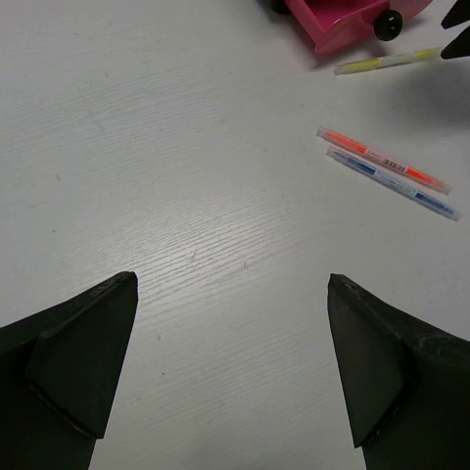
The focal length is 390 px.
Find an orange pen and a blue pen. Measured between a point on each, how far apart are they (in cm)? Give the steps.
Orange pen: pixel (326, 134), depth ≈ 40.1 cm
Blue pen: pixel (351, 161), depth ≈ 39.6 cm
Offset in the image plane ≈ 3.7 cm
Depth offset = 40.1 - 39.6 = 0.5 cm
Distance = sqrt(offset in the image plane^2 + depth offset^2) = sqrt(3.7^2 + 0.5^2) = 3.7 cm
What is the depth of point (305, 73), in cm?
42.6
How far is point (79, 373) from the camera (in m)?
0.099
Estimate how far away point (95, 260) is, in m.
0.337
